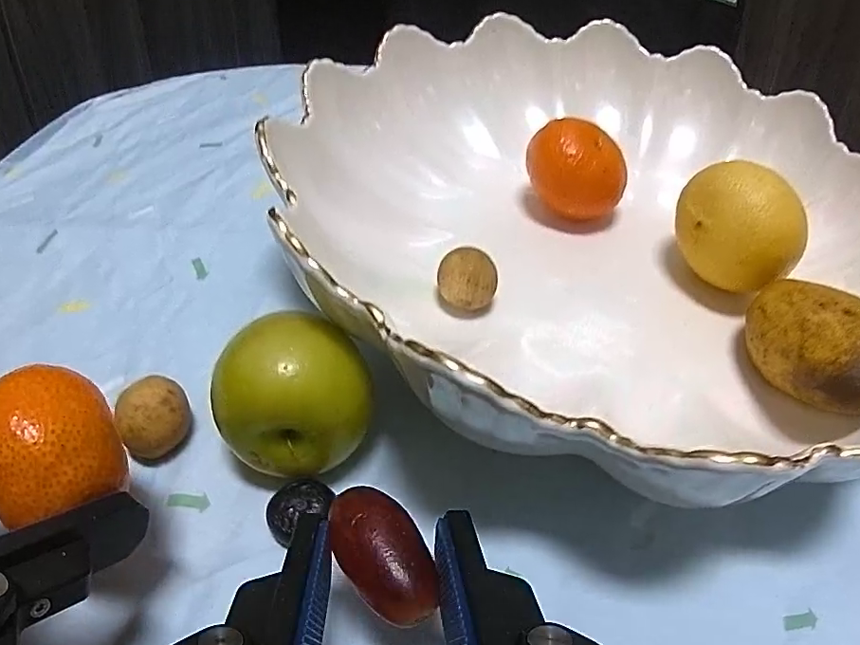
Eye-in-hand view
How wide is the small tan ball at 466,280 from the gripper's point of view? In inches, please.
Approximately 0.8 in.

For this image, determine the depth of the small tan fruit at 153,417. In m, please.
Depth: 0.175 m.

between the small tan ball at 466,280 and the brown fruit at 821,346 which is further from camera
The small tan ball is farther.

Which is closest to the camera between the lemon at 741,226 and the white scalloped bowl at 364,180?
The lemon.

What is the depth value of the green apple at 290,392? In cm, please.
It's 15.3 cm away.

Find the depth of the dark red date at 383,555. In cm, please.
Approximately 11.4 cm.

